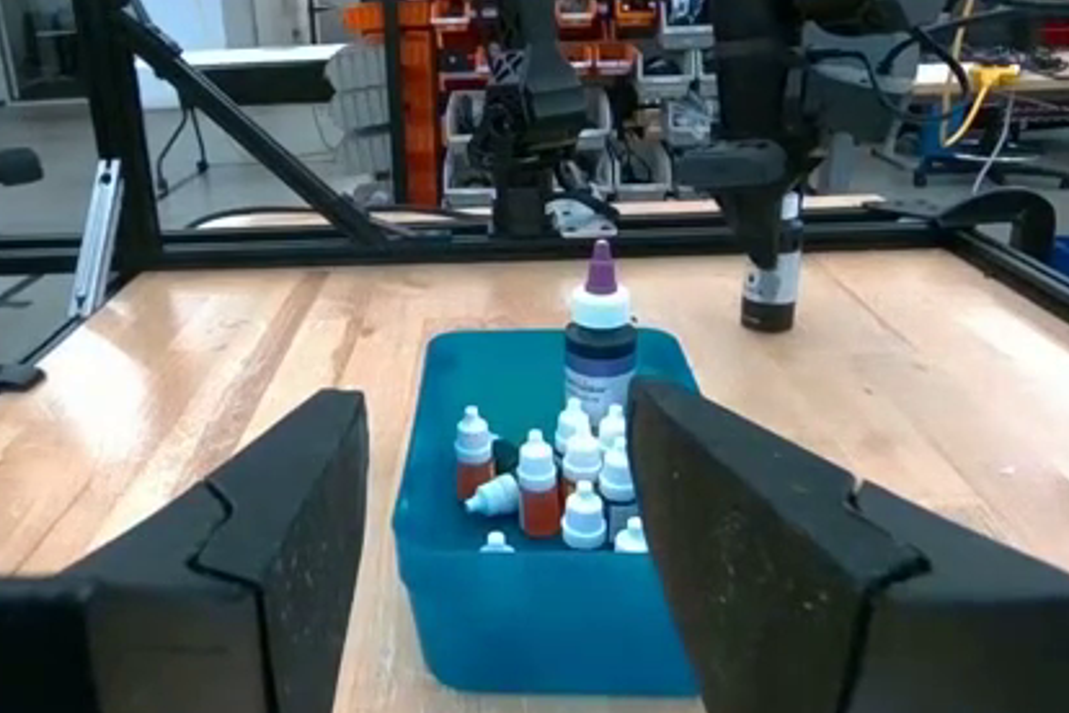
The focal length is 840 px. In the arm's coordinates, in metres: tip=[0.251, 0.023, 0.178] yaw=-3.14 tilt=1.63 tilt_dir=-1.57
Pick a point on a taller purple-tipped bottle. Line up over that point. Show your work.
Taller purple-tipped bottle: pixel (595, 334)
Going straight down, the gripper lands: below the picture
Gap right in the picture ≈ 0.061 m
Gap up in the picture ≈ 0.268 m
Picture right, in the arm's axes = (cos(yaw), sin(yaw)) = (cos(-3.14), sin(-3.14)) = (-1.000, -0.002)
Picture up, in the arm's axes = (-sin(yaw), cos(yaw)) = (0.002, -1.000)
Move = gap right × picture right + gap up × picture up = 0.061 × (-1.000, -0.002) + 0.268 × (0.002, -1.000) = (-0.060, -0.268) m
Target = tip + move = (0.251, 0.023) + (-0.060, -0.268) = (0.191, -0.245) m
Length of the move = √((-0.060)² + (-0.268)²) = 0.275 m
Lined up to begin with (within 0.02 m)? 0.275 ≥ 0.02, so no
